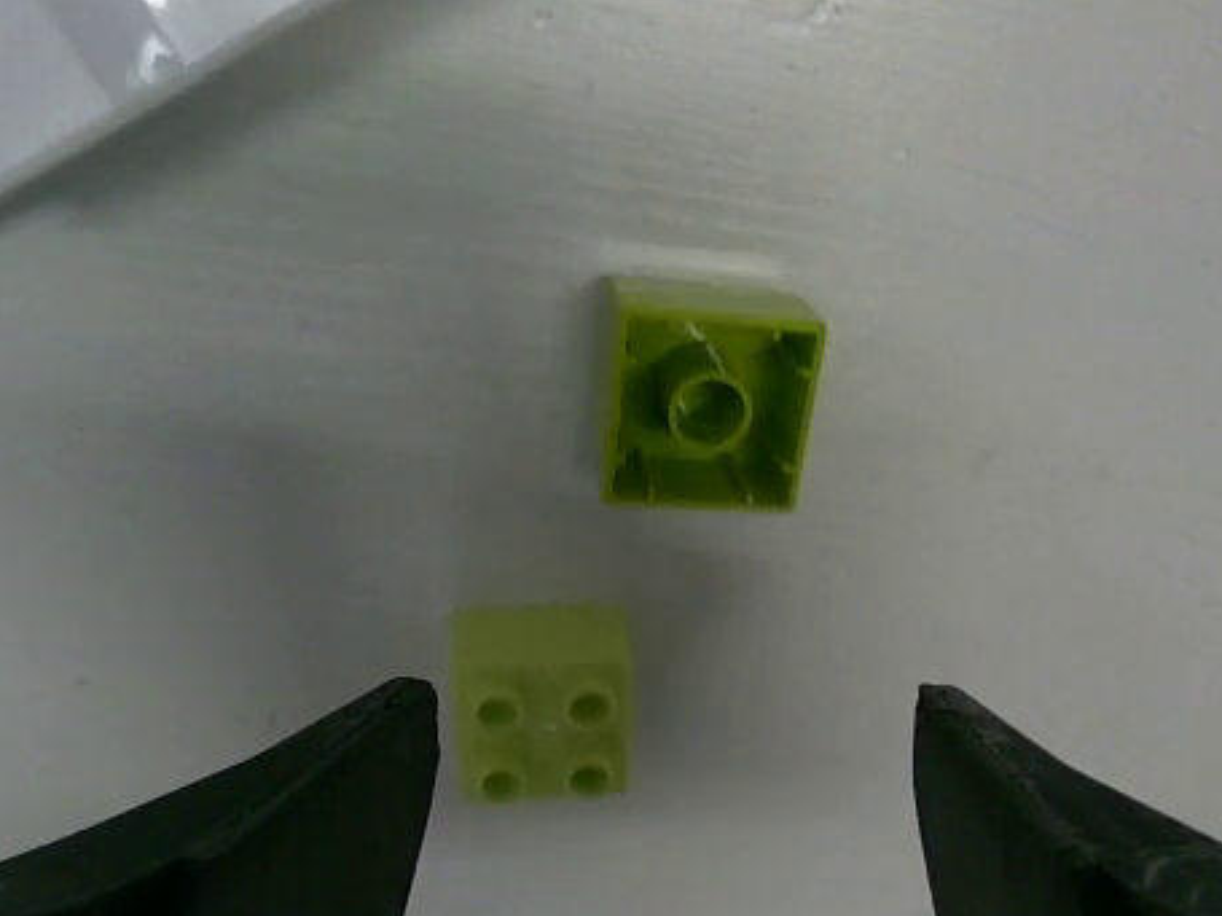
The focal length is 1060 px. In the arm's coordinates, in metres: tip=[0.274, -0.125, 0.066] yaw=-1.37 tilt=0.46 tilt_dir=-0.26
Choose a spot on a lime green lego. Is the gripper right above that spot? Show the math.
Lime green lego: pixel (713, 363)
Spot straight below the gripper: (618, 548)
Offset right in the picture ≈ 0.013 m
Offset up in the picture ≈ 0.040 m
Picture right, in the arm's axes = (cos(yaw), sin(yaw)) = (cos(-1.37), sin(-1.37)) = (0.199, -0.980)
Picture up, in the arm's axes = (-sin(yaw), cos(yaw)) = (0.980, 0.199)
Move = offset right · picture right + offset up · picture up = 0.013 · (0.199, -0.980) + 0.040 · (0.980, 0.199) = (0.042, -0.005) m
New position = tip + move = (0.274, -0.125) + (0.042, -0.005) = (0.316, -0.130) m
Distance to move = √(0.042² + (-0.005)²) = 0.042 m
Lined up (within 0.02 m)? 0.042 ≥ 0.02, so no
